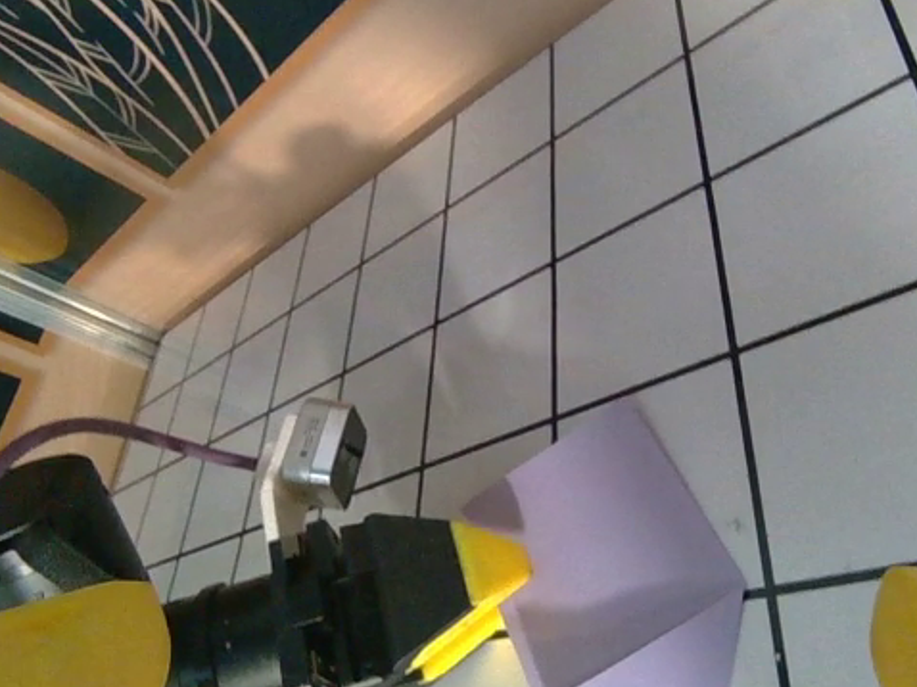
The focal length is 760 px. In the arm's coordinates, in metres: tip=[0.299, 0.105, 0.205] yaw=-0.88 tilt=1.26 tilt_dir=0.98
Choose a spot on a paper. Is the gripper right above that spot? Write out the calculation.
Paper: at (622, 624)
Where the gripper would land: below the picture
Gap right in the picture ≈ -0.115 m
Gap up in the picture ≈ 0.070 m
Picture right, in the arm's axes = (cos(yaw), sin(yaw)) = (cos(-0.88), sin(-0.88)) = (0.637, -0.771)
Picture up, in the arm's axes = (-sin(yaw), cos(yaw)) = (0.771, 0.637)
Move = gap right × picture right + gap up × picture up = -0.115 × (0.637, -0.771) + 0.070 × (0.771, 0.637) = (-0.019, 0.133) m
Target = tip + move = (0.299, 0.105) + (-0.019, 0.133) = (0.280, 0.238) m
Length of the move = √((-0.019)² + 0.133²) = 0.134 m
Lined up (within 0.02 m)? 0.134 ≥ 0.02, so no
